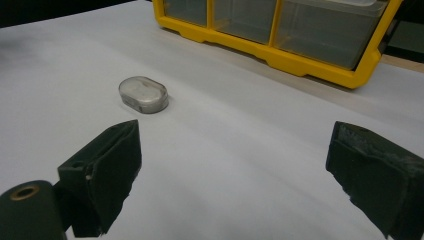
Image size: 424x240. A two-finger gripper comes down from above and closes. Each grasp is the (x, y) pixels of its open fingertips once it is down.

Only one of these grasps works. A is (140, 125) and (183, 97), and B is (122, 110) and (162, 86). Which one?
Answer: B

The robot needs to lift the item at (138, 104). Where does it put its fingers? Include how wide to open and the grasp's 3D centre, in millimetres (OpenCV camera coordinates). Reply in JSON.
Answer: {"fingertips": [[115, 116], [169, 83]], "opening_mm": 85, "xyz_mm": [-81, -26, 263]}

